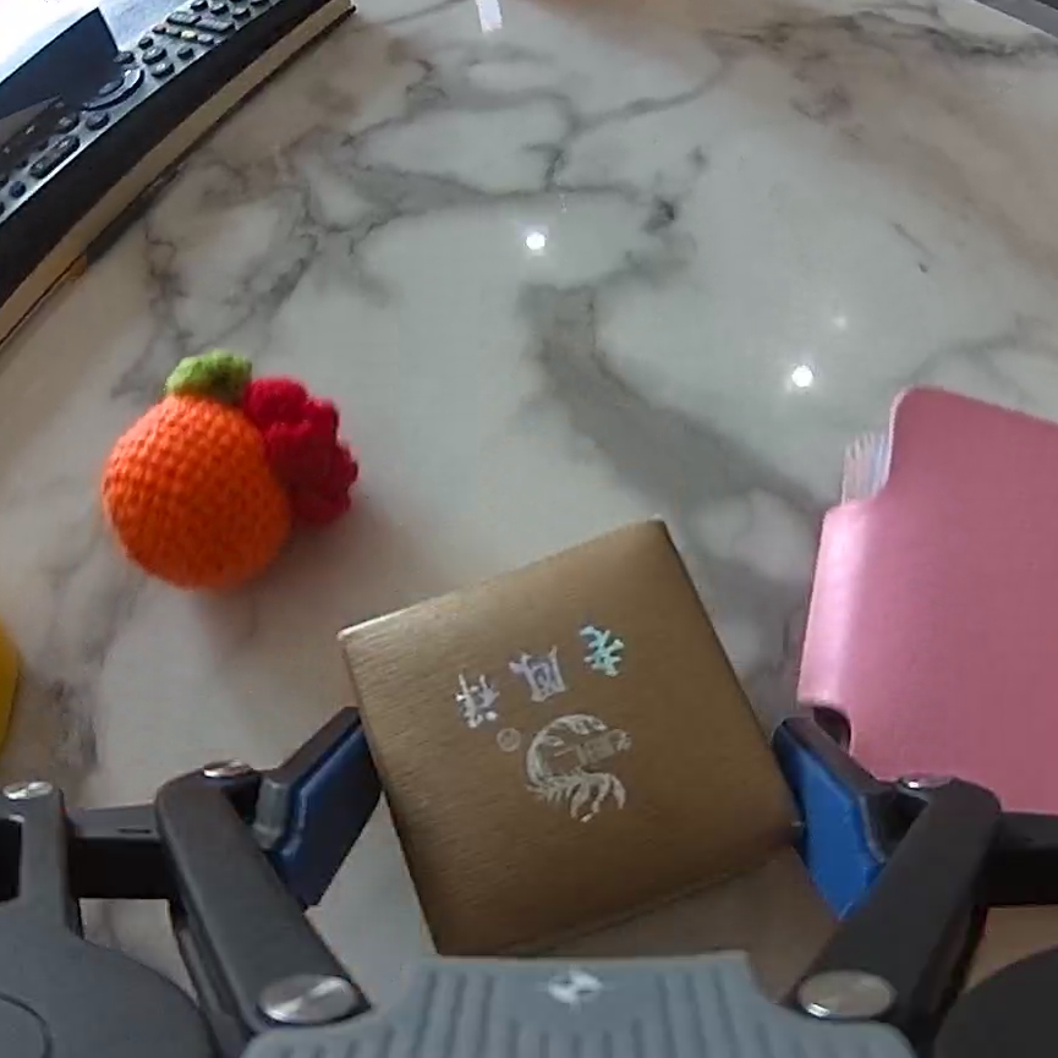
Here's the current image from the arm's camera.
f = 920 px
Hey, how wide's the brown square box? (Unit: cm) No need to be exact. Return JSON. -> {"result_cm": 5}
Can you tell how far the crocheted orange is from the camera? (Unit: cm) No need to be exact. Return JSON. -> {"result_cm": 17}
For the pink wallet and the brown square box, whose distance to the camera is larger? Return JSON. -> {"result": "pink wallet"}
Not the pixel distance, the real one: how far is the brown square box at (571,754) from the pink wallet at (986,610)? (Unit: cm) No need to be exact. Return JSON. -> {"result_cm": 9}
